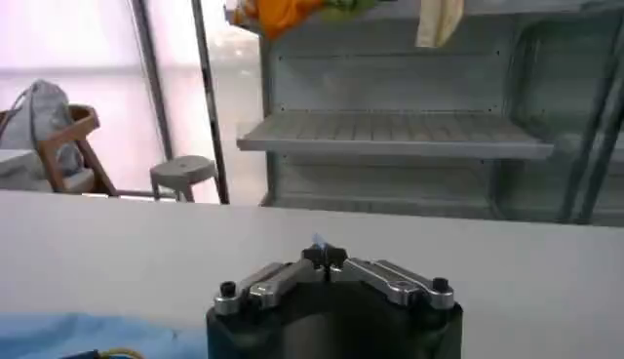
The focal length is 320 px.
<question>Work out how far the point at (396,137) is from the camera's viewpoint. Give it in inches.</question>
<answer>38.4 inches</answer>
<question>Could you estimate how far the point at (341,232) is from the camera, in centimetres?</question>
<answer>39.4 centimetres</answer>
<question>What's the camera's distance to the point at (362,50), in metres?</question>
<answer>1.185 metres</answer>
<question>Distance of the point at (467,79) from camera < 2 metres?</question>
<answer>yes</answer>
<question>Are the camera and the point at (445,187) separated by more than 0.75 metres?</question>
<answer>yes</answer>
